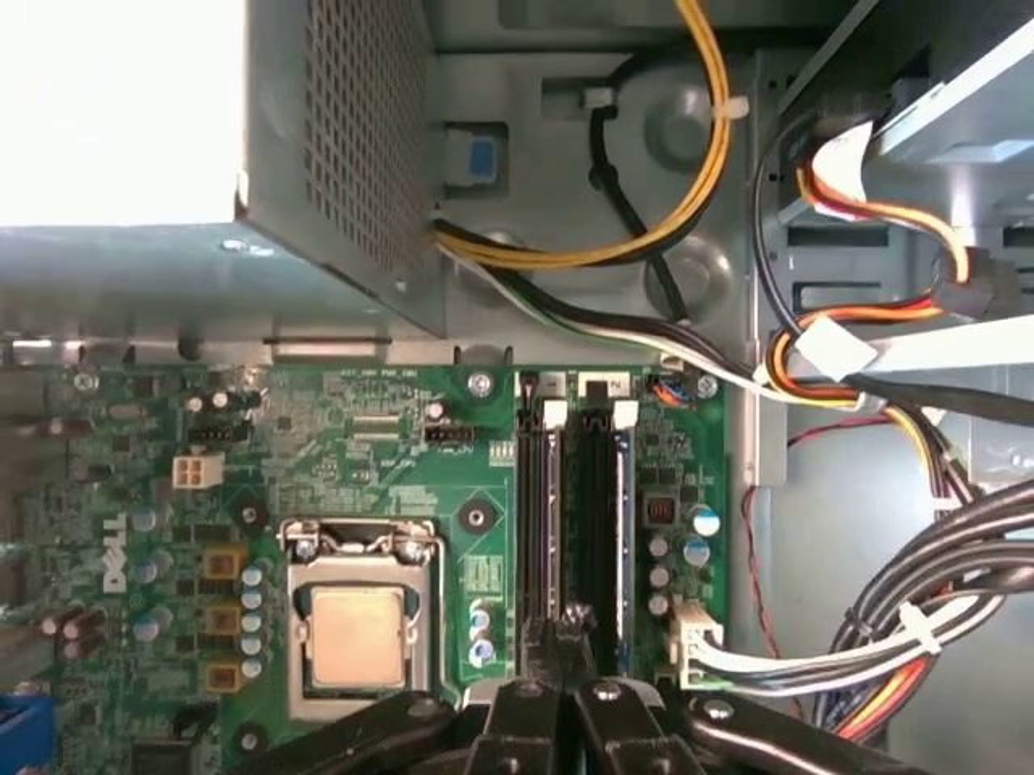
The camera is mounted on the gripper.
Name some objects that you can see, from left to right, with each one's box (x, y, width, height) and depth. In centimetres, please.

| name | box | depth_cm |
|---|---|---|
| green motherboard | [5, 365, 722, 410] | 20.4 |
| white power connector | [171, 452, 54, 37] | 20.0 |
| yellow cable | [438, 0, 294, 270] | 19.1 |
| white power connector | [669, 599, 55, 90] | 18.5 |
| thin red cable | [740, 417, 150, 301] | 21.2 |
| yellow cable | [797, 168, 172, 116] | 13.6 |
| black cable bundle | [813, 480, 221, 258] | 14.8 |

